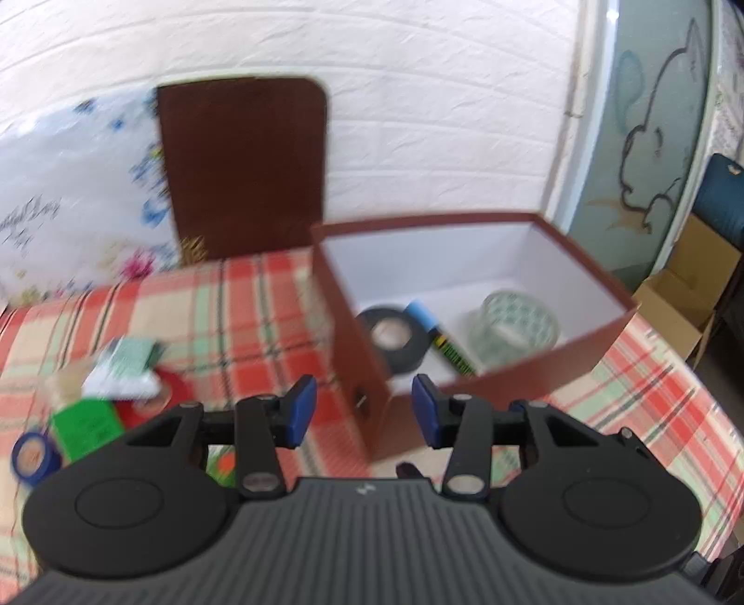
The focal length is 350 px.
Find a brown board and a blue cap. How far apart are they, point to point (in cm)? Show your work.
Brown board: pixel (244, 144), depth: about 37.2 cm
Blue cap: pixel (414, 309), depth: about 36.6 cm
Gap in the image plane: about 28.0 cm
Depth gap = 37.2 - 36.6 = 0.6 cm
Total distance = sqrt(gap in the image plane^2 + depth gap^2) = sqrt(28.0^2 + 0.6^2) = 28.0 cm
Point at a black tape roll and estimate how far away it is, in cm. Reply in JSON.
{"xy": [399, 337], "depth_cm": 33.8}
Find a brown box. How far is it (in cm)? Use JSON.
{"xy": [448, 261], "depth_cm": 38.3}
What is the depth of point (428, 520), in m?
0.048
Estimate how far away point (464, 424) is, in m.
0.083
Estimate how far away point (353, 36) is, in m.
0.354
